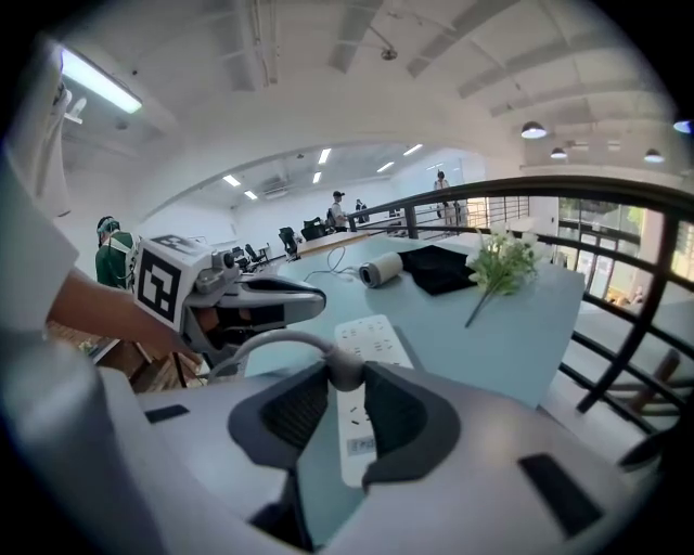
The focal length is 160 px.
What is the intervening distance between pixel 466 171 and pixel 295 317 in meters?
5.71

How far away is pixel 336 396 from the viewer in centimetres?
17.2

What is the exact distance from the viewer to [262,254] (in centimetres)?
576.4

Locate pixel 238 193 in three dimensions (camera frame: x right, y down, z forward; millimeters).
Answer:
(-3796, -2948, 4639)

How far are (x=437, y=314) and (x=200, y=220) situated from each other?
592.5 cm

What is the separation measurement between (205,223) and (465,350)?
6.14 metres

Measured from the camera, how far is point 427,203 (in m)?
0.96

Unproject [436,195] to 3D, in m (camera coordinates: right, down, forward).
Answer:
(0.522, -0.494, 0.841)

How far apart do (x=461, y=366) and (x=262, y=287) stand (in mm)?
273

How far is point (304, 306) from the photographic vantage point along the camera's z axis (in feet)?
0.52

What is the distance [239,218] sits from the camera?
5229 millimetres

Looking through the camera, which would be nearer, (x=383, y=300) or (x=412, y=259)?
(x=383, y=300)

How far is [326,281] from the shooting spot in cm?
57.9

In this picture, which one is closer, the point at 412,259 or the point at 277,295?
the point at 277,295

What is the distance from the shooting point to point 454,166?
377.8cm

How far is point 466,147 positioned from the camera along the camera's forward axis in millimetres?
2605

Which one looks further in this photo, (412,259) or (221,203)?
(221,203)

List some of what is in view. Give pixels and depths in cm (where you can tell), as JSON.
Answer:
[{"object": "grey plug", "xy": [345, 370], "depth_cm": 9.9}, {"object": "strip", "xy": [369, 359]}]
